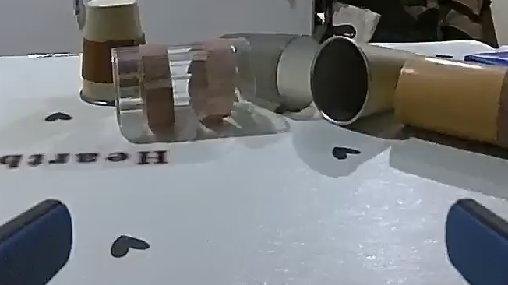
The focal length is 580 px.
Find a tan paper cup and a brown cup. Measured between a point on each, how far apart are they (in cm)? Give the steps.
Tan paper cup: pixel (352, 77), depth ≈ 55.0 cm
Brown cup: pixel (452, 98), depth ≈ 48.5 cm
Gap across the image ≈ 8.1 cm
Depth gap = 55.0 − 48.5 = 6.5 cm
Total distance = √(gap across the image² + depth gap²) = √(8.1² + 6.5²) = 10.4 cm
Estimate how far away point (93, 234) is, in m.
0.352
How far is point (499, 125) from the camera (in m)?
0.455
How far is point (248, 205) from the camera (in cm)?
39.5
